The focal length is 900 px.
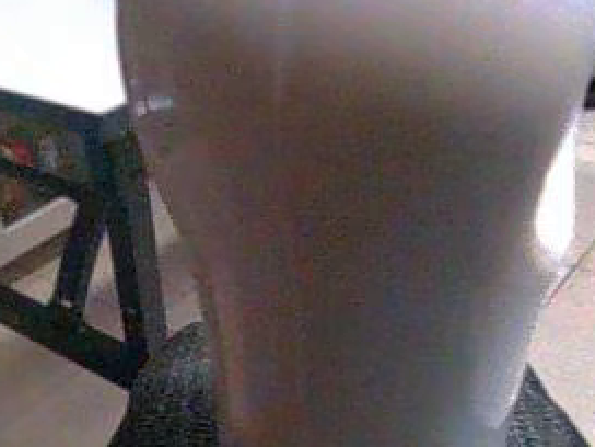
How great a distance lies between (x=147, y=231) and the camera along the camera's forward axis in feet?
1.857

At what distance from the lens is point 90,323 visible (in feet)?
2.381

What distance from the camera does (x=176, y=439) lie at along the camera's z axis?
6.6 cm

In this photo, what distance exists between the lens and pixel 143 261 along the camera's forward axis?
0.573 metres

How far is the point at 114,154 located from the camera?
51.3cm

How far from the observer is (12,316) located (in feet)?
2.302

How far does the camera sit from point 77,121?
454 mm
